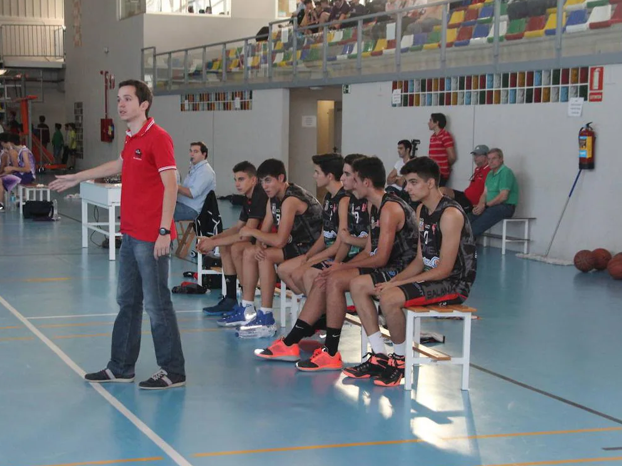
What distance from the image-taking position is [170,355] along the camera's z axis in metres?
5.54

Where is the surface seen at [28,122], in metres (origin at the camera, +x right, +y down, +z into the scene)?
(-8.56, -3.34, 27.40)

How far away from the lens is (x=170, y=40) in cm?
2422

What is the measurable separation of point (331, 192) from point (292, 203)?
34 centimetres

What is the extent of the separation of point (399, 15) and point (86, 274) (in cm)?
691

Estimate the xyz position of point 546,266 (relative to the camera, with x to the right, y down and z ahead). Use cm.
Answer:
(285, 40, 1112)

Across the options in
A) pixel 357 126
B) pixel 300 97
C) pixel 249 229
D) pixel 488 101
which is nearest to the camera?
pixel 249 229

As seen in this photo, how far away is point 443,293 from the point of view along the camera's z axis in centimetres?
572

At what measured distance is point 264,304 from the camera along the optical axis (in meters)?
7.10

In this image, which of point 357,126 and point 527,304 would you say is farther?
point 357,126

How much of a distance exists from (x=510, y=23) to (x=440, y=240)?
23.5ft

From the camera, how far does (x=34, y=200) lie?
15503 mm

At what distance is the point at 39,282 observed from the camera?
9314mm

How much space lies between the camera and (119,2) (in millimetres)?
25984

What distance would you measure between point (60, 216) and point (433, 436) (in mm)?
12216

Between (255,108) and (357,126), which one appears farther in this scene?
(255,108)

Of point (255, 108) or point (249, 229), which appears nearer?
point (249, 229)

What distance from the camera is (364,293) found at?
5.89m

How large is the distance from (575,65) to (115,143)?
17635mm

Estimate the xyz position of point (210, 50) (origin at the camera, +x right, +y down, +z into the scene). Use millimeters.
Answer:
(-2384, -4309, 21478)

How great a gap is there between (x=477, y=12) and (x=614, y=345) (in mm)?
6941

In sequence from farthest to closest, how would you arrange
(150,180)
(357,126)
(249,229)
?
(357,126) → (249,229) → (150,180)

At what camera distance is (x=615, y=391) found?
18.7ft
